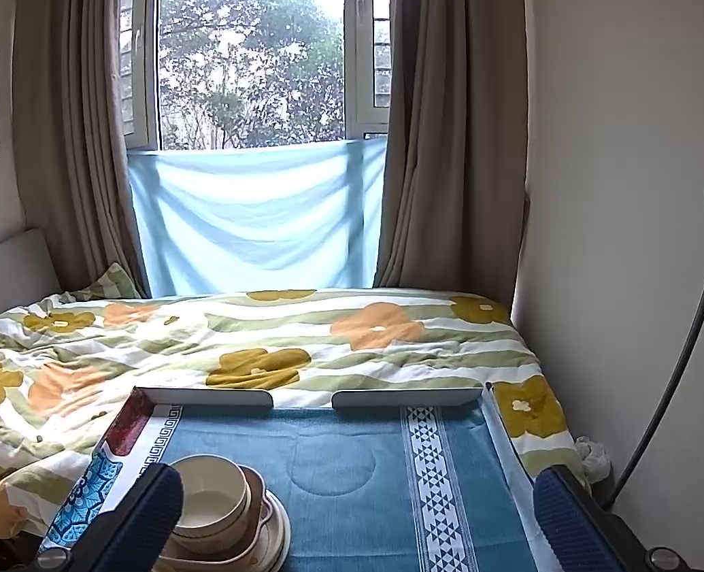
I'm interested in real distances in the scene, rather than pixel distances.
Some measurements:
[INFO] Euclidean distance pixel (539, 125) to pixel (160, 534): 1.596 m
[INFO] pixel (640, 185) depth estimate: 0.790 m
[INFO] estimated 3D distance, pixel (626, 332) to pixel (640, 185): 0.357 m
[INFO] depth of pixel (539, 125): 1.343 m
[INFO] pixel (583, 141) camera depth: 1.044 m
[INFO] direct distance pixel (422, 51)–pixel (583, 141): 0.692 m
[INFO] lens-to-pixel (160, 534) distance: 0.089 m
